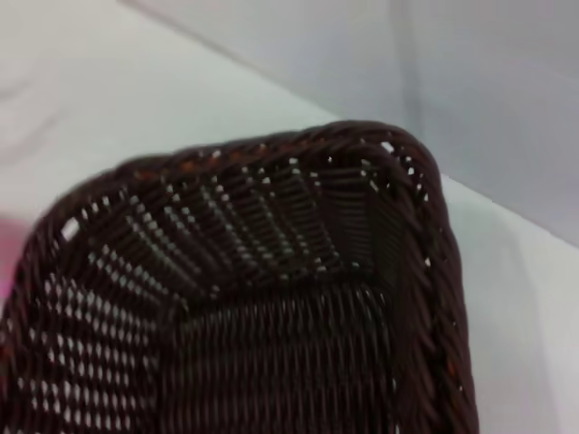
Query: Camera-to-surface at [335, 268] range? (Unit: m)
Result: From the lens, the surface at [335, 268] is about 0.377 m away.
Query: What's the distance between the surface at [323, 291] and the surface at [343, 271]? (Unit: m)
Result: Taking depth into account, the surface at [323, 291] and the surface at [343, 271] are 0.019 m apart.
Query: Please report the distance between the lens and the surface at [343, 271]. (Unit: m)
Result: The surface at [343, 271] is at a depth of 0.376 m.
